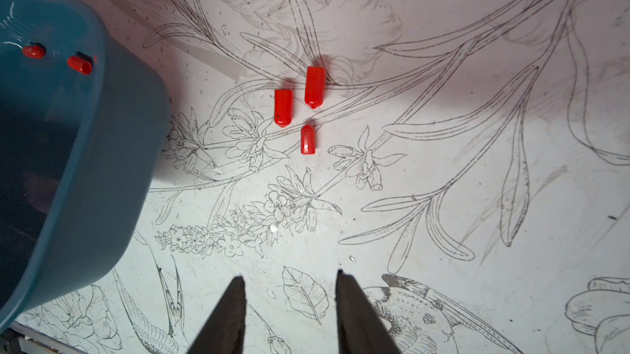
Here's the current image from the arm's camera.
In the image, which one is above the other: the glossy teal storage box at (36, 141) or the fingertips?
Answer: The glossy teal storage box at (36, 141)
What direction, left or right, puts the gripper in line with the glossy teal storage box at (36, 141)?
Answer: Left
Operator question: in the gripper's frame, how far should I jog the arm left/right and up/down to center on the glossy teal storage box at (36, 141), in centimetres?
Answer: Left by 22.4 cm; down by 2.1 cm
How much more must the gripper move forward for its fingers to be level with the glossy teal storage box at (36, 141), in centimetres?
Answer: Approximately 14.6 cm
